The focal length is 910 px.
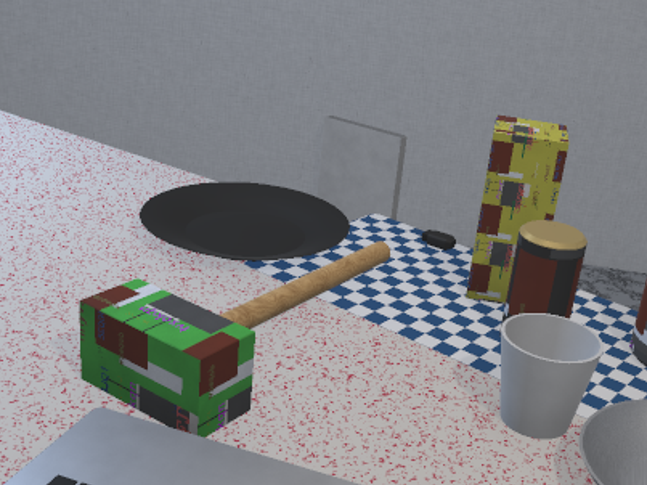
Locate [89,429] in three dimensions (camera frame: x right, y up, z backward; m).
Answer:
(-0.177, -0.142, -0.703)

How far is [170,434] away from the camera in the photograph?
705 millimetres

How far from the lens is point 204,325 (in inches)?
29.02

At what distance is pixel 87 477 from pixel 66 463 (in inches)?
0.92

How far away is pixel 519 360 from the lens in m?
0.732

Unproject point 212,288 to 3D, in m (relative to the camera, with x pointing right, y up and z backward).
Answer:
(-0.115, -0.048, -0.969)

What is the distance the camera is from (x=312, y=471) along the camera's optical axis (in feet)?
2.218

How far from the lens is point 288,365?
0.837 metres

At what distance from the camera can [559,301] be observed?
0.865 metres

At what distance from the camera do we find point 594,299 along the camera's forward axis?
3.366ft

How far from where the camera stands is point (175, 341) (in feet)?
2.329

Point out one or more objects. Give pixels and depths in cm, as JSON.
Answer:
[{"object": "box", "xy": [167, 357], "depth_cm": 71.0}, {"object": "cup", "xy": [545, 383], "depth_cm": 72.7}]
